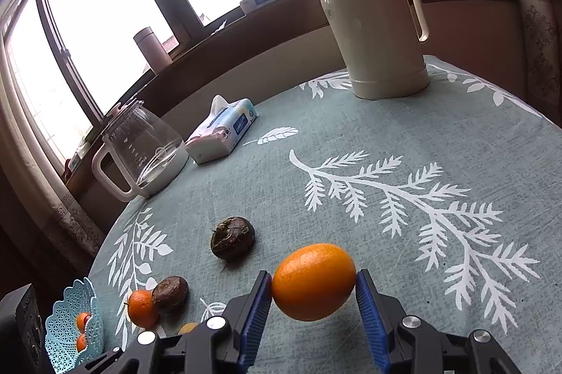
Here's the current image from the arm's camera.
Hey, how wide's the orange at [314, 280] (millimeters)?
I'd say 44 millimetres.

The orange at [314, 280] or the tissue pack at [218, 134]: which one is nearer the camera?
The orange is nearer the lens.

What's the distance between the orange at [314, 280] and the tissue pack at [218, 134] (millimeters)?
Best guess: 330 millimetres.

